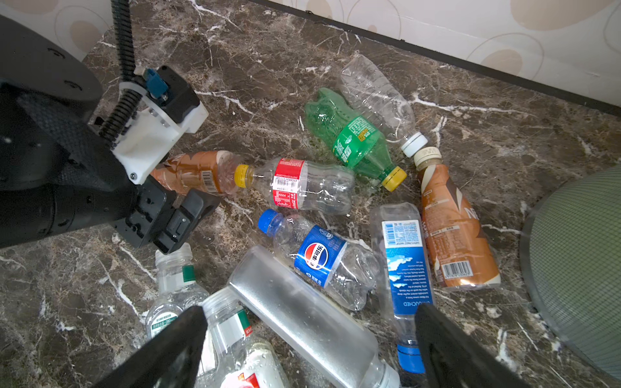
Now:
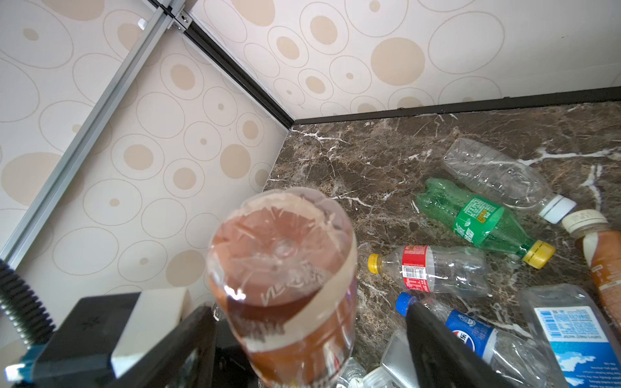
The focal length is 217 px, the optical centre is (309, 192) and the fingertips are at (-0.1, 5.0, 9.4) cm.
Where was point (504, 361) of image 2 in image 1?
[346, 270]
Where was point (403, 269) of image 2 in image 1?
[275, 181]
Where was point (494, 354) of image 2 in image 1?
[340, 263]
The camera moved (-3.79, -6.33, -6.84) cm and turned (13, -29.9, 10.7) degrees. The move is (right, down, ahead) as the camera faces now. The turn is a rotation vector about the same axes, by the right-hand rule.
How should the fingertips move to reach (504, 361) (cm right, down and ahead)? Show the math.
In image 1: (346, 270)
Lens distortion: small, but non-square pixels can throw off triangulation
Estimated depth ≈ 22.7 cm
Right of the camera ≈ 20.4 cm
Down from the camera ≈ 16.7 cm
From the fingertips = (right, down, depth) − fingertips = (20.4, 16.7, 22.7) − (-0.1, 5.0, 9.4) = (20.5, 11.7, 13.3) cm
Between the fingers? no
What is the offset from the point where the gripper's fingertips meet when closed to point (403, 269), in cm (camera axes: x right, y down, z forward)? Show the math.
In image 1: (275, 181)
Lens distortion: small, but non-square pixels can throw off triangulation
Estimated depth ≈ 31.7 cm
Right of the camera ≈ 13.7 cm
Down from the camera ≈ 10.6 cm
From the fingertips = (right, down, depth) − fingertips = (13.7, 10.6, 31.7) − (-0.1, 5.0, 9.4) = (13.8, 5.6, 22.3) cm
Between the fingers? no
